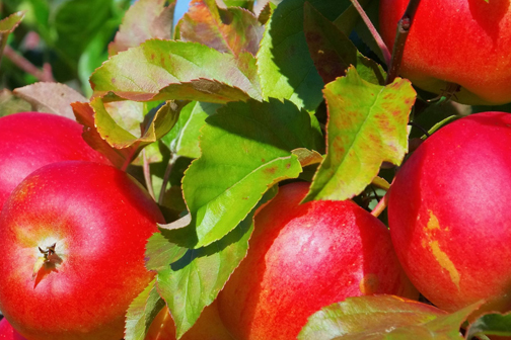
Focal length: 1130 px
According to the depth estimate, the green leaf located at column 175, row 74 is 48.9cm from the camera.
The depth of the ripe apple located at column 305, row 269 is 46.6cm.
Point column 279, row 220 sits 47.8cm from the camera.
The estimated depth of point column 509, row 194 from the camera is 43.1cm.
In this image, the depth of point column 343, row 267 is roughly 46.5cm.
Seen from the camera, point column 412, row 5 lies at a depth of 48.2cm.
